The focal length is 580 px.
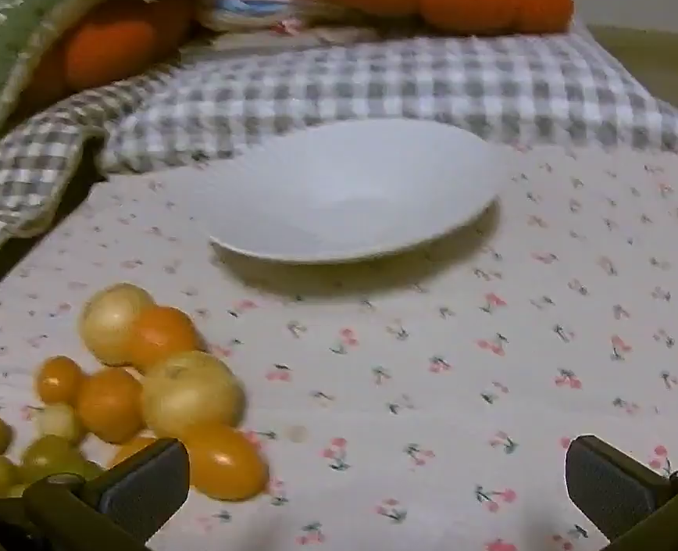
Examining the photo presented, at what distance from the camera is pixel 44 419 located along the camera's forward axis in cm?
29.8

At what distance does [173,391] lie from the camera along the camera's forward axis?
289mm

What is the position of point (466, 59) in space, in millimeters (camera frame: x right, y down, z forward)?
(131, -229, 572)

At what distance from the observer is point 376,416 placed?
293 millimetres

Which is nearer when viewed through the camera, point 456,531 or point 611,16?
point 456,531

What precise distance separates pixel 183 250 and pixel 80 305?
94mm

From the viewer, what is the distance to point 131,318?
346 mm

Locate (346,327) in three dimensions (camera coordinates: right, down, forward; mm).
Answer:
(4, 32, 353)

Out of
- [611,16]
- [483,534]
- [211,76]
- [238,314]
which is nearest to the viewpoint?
[483,534]

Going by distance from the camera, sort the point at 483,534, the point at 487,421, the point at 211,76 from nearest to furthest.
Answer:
the point at 483,534 < the point at 487,421 < the point at 211,76

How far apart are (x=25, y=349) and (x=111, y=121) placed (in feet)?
1.255

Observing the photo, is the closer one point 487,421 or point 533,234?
point 487,421

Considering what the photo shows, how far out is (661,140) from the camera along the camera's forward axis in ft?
1.658

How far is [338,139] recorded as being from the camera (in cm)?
50.7

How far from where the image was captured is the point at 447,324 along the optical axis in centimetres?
34.3

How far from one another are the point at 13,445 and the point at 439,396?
0.840 feet

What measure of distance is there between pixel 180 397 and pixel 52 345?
15.8 centimetres

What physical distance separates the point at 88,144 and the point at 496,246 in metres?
0.461

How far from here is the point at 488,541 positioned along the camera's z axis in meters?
0.224

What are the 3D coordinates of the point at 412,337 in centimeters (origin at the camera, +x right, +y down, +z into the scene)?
(4.3, 3.6, 33.8)

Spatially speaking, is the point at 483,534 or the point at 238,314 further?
the point at 238,314

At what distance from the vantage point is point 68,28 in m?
0.672

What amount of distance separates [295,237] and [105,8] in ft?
1.743
